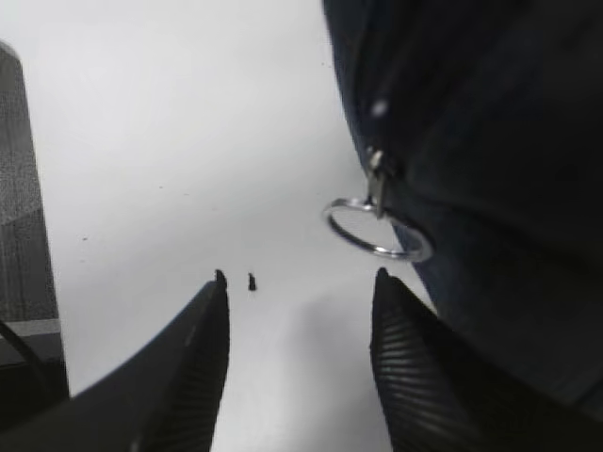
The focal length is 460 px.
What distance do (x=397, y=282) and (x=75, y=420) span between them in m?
0.074

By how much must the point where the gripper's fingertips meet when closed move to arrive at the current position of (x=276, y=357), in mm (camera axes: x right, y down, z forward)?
(-9, 30, 53)

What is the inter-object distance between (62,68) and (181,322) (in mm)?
230

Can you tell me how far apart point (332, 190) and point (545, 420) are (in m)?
0.143

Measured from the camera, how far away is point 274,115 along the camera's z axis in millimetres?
223

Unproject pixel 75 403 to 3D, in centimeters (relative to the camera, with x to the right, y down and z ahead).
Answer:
(-3.3, 2.8, 6.8)

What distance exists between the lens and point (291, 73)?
23.1cm

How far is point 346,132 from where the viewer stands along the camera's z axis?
0.211 m

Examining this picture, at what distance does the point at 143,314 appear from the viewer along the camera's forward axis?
0.628 ft

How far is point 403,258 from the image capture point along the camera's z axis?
0.174m

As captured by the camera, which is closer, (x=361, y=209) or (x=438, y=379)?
(x=438, y=379)

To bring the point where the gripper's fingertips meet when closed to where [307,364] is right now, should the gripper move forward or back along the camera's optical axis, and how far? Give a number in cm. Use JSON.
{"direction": "forward", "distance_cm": 4.9}

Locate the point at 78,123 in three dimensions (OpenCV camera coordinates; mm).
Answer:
(-118, -45, 245)

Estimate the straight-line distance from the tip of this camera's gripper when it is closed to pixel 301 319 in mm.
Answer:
60

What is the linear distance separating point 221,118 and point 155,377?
170mm

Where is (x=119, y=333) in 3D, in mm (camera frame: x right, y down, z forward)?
(-75, 51, 190)

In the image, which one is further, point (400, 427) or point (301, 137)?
point (301, 137)

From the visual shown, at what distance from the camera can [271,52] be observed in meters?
0.240

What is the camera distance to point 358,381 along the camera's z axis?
165 millimetres

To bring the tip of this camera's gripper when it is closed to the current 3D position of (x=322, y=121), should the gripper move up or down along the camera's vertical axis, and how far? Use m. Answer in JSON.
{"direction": "up", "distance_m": 0.066}

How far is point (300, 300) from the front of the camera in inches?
7.14

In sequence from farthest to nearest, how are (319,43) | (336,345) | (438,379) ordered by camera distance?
(319,43), (336,345), (438,379)

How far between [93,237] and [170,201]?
38 millimetres

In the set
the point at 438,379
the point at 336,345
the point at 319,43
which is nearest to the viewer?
the point at 438,379

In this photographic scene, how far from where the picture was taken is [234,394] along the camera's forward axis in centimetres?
17.1

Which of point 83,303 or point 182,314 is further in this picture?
point 83,303
